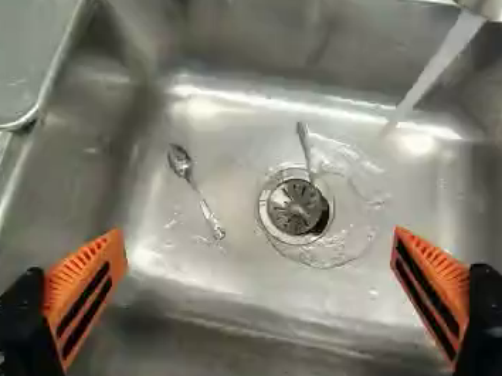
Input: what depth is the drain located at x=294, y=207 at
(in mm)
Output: about 504 millimeters
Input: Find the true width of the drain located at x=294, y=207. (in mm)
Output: about 108 millimeters
